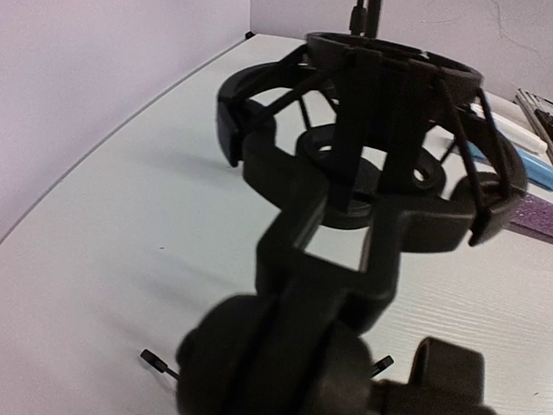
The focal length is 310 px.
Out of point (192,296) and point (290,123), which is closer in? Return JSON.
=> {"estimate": "point (192,296)"}
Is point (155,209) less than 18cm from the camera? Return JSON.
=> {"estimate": false}
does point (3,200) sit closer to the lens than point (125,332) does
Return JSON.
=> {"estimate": false}
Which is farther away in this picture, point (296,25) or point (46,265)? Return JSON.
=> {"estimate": "point (296,25)"}
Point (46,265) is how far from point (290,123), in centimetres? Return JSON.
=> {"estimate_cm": 35.2}
